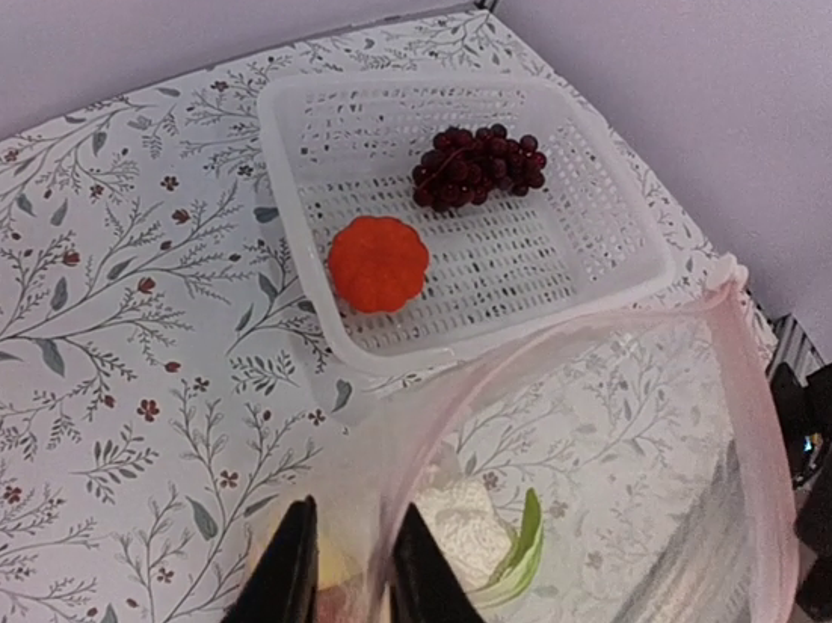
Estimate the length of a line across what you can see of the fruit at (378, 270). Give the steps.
True span ≈ 7.4 cm
Edges: (378, 217), (378, 311)
Apparent span = 311 − 217 = 94 px
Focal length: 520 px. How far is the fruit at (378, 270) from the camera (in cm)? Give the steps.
Distance = focal length × true span / apparent span = 520 × 7.4 / 94 = 40.9 cm
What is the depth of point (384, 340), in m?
0.430
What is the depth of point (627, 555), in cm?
35.4
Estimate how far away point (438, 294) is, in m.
0.466
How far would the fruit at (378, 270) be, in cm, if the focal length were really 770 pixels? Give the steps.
Distance = focal length × true span / apparent span = 770 × 7.4 / 94 = 60.6 cm
